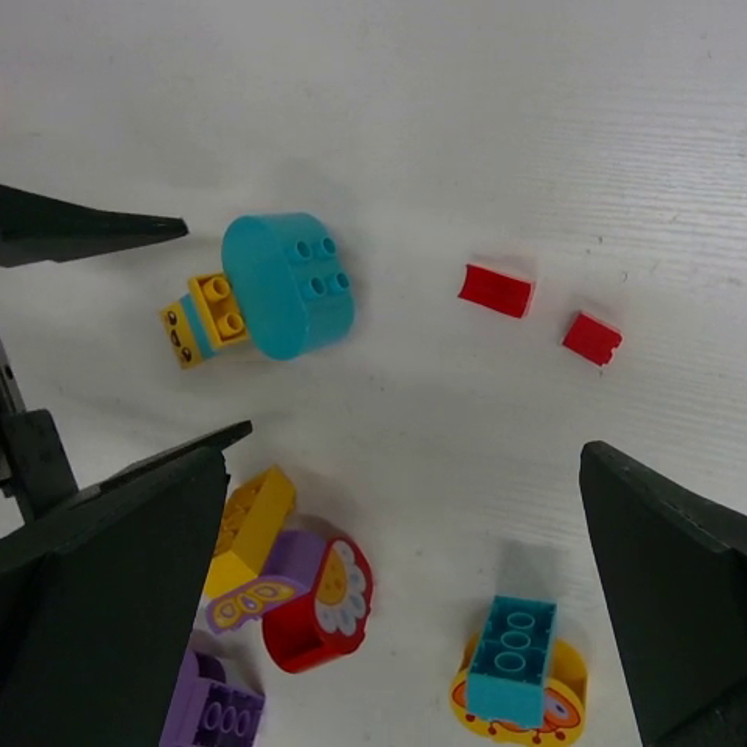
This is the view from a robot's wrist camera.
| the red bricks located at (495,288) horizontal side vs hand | Right. |
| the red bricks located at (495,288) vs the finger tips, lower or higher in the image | Higher. |
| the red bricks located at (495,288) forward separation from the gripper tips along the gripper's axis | 123mm. |
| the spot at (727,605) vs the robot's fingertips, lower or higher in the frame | Lower. |
